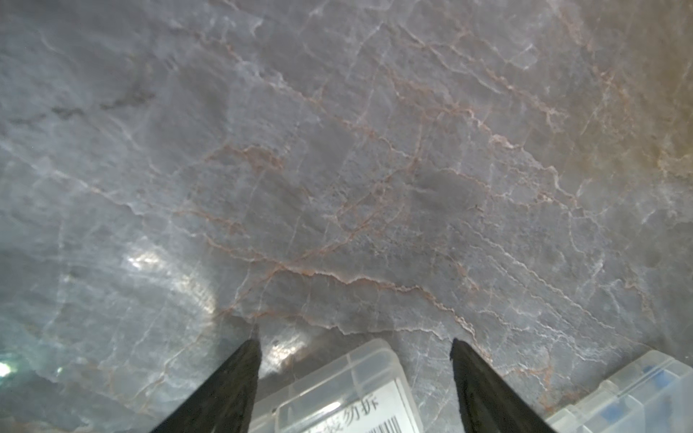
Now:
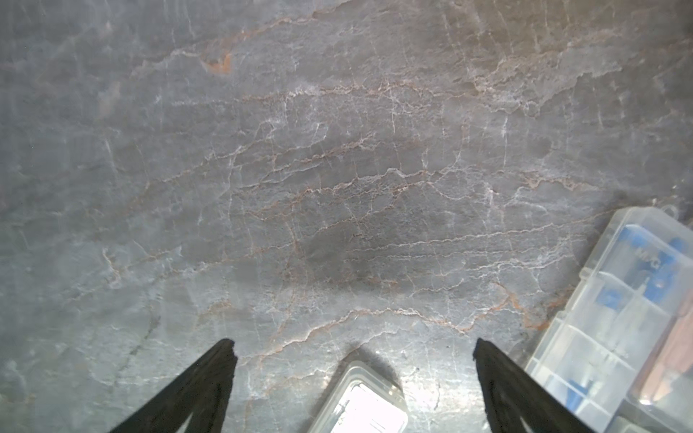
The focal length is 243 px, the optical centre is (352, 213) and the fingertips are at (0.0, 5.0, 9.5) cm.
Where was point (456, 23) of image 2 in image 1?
[689, 83]
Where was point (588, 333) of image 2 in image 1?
out of view
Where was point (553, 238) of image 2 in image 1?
[606, 340]
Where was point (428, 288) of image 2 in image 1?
[498, 316]
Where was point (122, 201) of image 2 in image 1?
out of view
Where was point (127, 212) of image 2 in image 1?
out of view
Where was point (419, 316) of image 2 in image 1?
[472, 337]
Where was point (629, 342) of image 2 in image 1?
out of view
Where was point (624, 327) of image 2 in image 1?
out of view
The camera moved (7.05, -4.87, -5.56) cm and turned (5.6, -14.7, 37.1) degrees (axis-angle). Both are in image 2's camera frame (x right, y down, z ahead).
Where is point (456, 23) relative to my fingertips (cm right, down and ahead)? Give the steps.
Same point in image 1: (689, 83)
Lens distortion: small
Without the rotation = (689, 83) rotated by (-5.6, 14.7, -37.1) degrees = (674, -184)
Shift in x = 674 - 456 = 218 px
Pixels from centre = 674 - 352 = 322 px
Depth = (focal length * move right - pixels from centre * move ahead) / shift = (243 * 7.05 - 322 * (-5.56)) / 218 = (1713.15 - (-1790.32)) / 218 = 3503.47 / 218 = 16.1 cm
Right of the camera ≈ 6.9 cm
Down from the camera ≈ -11.8 cm
From the fingertips = (right, down, depth) - fingertips = (6.9, -11.8, 16.1) - (0.0, 5.0, 9.5) = (6.9, -16.8, 6.6) cm
Between the fingers? no
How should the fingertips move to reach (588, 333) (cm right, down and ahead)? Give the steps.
Same point in image 1: out of view, so can't triangulate
Depth by eye ≈ 13.6 cm
Right of the camera ≈ 13.3 cm
Down from the camera ≈ 6.3 cm
From the fingertips = (right, down, depth) - fingertips = (13.3, 6.3, 13.6) - (0.0, 5.0, 9.5) = (13.3, 1.3, 4.1) cm
Between the fingers? no
